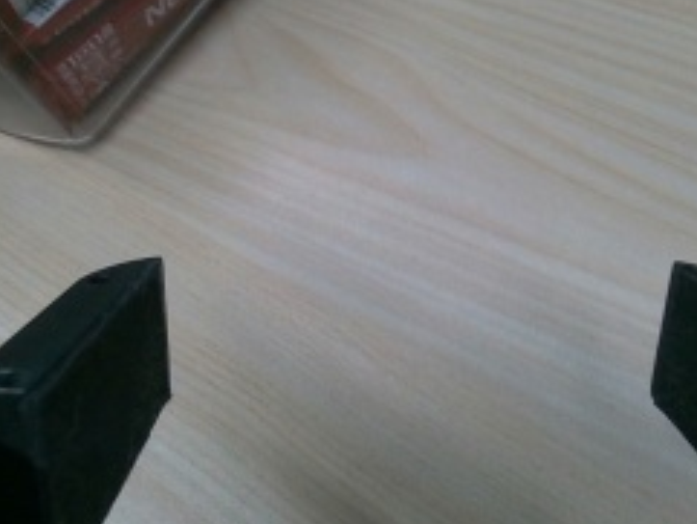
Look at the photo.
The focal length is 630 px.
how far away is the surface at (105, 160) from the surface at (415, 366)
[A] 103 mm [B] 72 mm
[A] 103 mm
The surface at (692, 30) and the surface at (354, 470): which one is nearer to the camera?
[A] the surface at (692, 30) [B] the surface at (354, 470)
[B] the surface at (354, 470)
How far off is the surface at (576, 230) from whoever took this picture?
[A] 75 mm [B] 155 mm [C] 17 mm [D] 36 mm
[B] 155 mm
